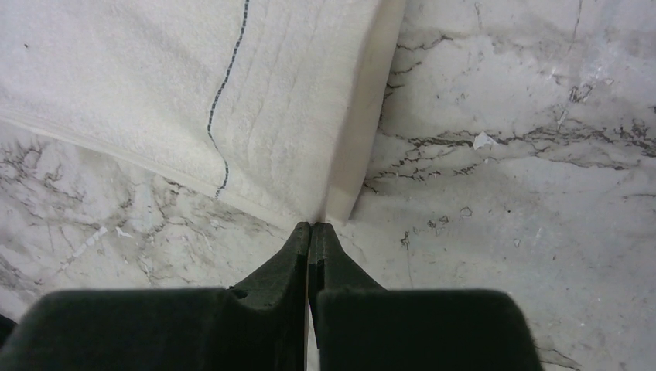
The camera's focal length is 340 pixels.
Measured in 3D, the distance from the point at [288, 103] to the point at [303, 158] is 3 cm.
Measured in 3D, the distance from the point at [405, 80] to the point at [223, 228] is 15 cm.
Measured in 3D, the distance from the point at [159, 54] to the point at [213, 106] is 5 cm.
